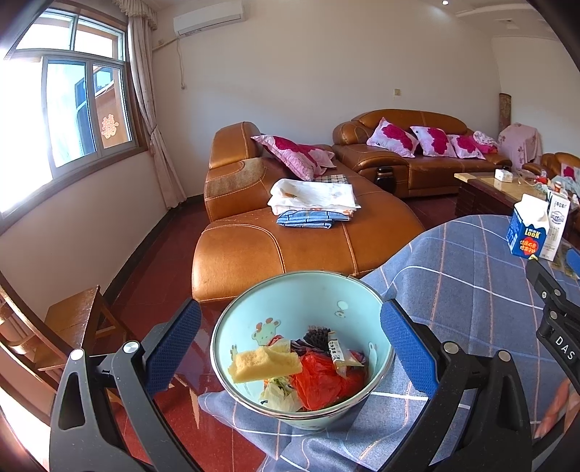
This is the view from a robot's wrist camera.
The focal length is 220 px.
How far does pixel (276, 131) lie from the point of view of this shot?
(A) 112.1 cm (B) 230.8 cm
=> (B)
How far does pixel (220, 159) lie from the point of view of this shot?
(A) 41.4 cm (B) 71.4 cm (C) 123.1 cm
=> (C)
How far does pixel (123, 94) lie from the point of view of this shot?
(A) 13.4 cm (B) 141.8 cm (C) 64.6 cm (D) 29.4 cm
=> (B)
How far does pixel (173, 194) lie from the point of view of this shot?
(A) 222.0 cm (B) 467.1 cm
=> (A)
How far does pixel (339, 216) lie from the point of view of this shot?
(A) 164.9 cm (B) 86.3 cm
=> (B)
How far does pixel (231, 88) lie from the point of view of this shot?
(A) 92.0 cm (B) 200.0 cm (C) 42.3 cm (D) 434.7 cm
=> (B)
